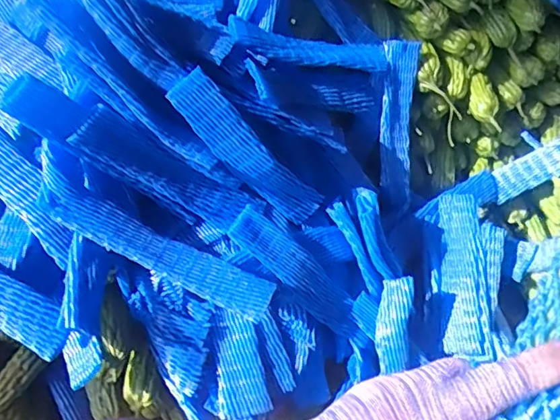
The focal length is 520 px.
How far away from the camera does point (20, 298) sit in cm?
51.8

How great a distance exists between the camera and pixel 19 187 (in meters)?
0.60

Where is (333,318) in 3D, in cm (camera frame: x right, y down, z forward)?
(6.9, 14.1, 67.8)

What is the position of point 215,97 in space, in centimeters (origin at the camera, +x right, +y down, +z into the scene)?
(-7.3, -12.6, 58.6)

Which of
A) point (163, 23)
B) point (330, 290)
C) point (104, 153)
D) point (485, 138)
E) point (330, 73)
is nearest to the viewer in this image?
point (104, 153)

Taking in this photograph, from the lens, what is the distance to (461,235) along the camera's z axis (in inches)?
30.49

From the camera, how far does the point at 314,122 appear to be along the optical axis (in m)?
0.70

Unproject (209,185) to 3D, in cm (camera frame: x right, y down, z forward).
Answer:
(-8.5, -3.0, 63.0)

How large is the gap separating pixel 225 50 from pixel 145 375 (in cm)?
41.6

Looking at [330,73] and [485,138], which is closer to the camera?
[330,73]

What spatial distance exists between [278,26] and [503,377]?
24.28 inches

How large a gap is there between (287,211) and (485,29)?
453 millimetres

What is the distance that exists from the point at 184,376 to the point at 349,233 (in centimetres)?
27.8

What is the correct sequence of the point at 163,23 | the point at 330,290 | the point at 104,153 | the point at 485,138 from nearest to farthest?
the point at 104,153
the point at 163,23
the point at 330,290
the point at 485,138

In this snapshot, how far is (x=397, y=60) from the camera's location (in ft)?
2.58

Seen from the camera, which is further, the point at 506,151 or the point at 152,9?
the point at 506,151

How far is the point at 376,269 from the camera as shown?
0.71m

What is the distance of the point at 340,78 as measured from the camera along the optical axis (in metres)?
0.77

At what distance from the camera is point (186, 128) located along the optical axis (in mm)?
586

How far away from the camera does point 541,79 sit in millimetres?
867

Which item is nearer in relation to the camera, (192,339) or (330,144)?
(192,339)

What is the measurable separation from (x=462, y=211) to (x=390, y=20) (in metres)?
0.33

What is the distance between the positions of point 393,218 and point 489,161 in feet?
0.89
